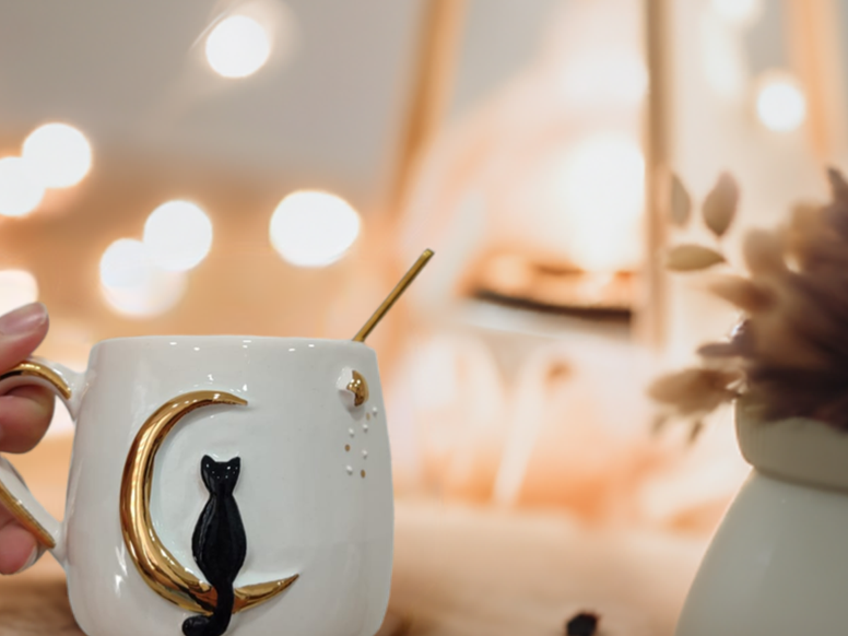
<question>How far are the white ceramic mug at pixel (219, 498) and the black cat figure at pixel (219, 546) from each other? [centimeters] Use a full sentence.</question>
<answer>The direct distance between the white ceramic mug at pixel (219, 498) and the black cat figure at pixel (219, 546) works out to 1.3cm.</answer>
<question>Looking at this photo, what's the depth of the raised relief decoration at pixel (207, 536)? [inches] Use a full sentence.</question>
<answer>Along the camera's viewing axis, the raised relief decoration at pixel (207, 536) is 16.3in out.</answer>
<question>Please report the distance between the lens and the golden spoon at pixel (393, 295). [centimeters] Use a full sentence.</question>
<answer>Measured from the camera, the golden spoon at pixel (393, 295) is 45.9cm away.</answer>
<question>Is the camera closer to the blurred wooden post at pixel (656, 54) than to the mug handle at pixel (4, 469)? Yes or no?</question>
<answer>no</answer>
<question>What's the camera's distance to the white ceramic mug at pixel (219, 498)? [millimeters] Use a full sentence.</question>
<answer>Along the camera's viewing axis, the white ceramic mug at pixel (219, 498) is 416mm out.</answer>
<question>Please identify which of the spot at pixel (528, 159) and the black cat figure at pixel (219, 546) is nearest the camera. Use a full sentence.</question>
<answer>Of the black cat figure at pixel (219, 546) and the spot at pixel (528, 159), the one nearer the lens is the black cat figure at pixel (219, 546).</answer>
